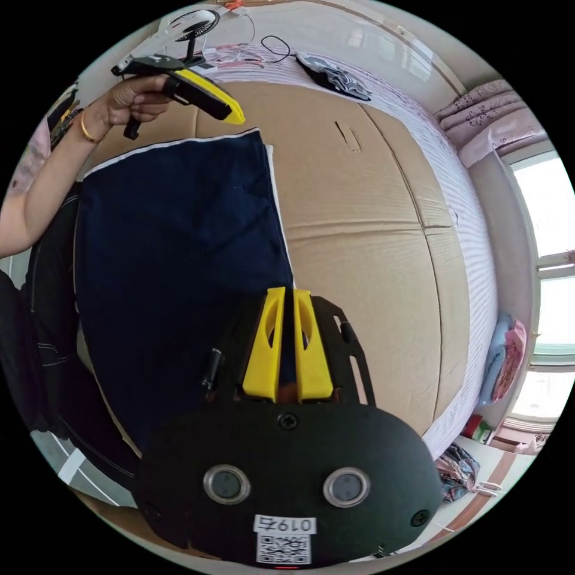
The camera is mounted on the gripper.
Distance of the surface at (150, 399) from the lens in inches? A rough figure will do.
Answer:
8 in
Distance of the surface at (192, 244) from the lens in inches? A rough figure will do.
Answer:
9 in
Distance of the surface at (411, 333) from the lens in inches? A rough figure will do.
Answer:
15 in
Distance of the surface at (421, 315) from the lens in inches? A rough figure will do.
Answer:
16 in
Distance of the surface at (163, 171) from the lens in inches? A rough figure will do.
Answer:
9 in
Distance of the surface at (398, 353) from the lens in inches? A rough figure will do.
Answer:
15 in
how about the surface at (215, 318), is it farther than 5.7 in from the camera
(yes/no)
Answer:
yes
